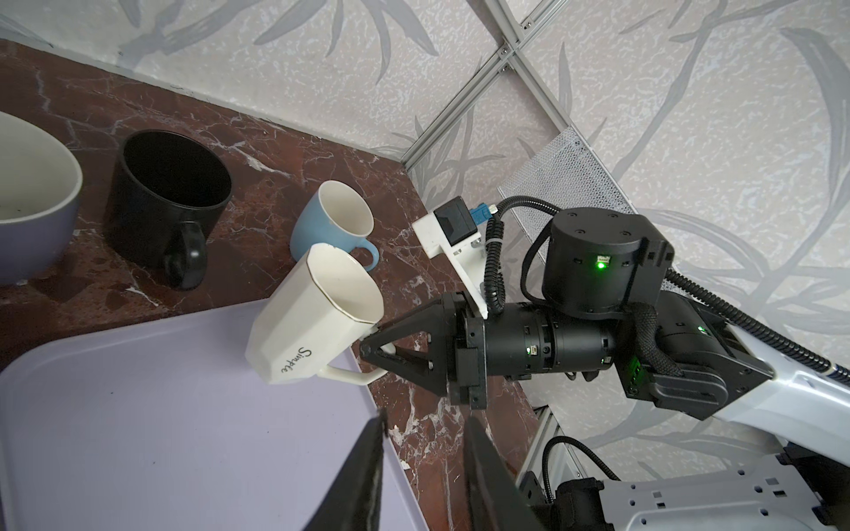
With respect to the fingers, the blue mug at [329, 224] is located on the left.
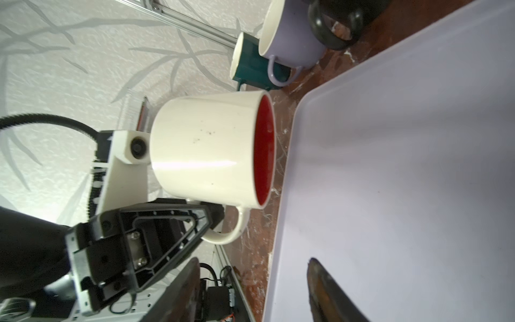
With respect to the fingers, the handle at [322, 32] is located on the right.
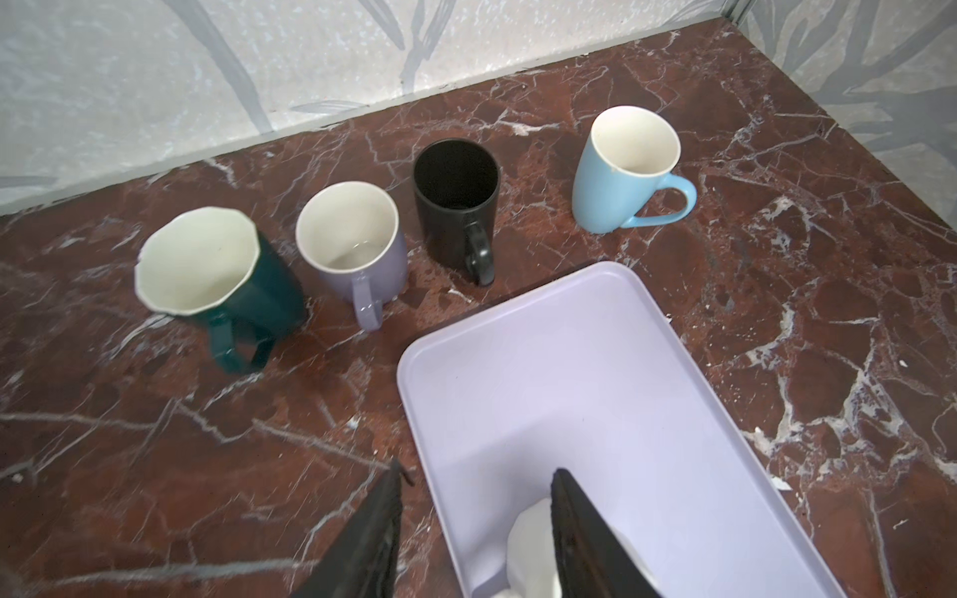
With respect to the fingers, the lavender mug at [350, 239] is located on the left.
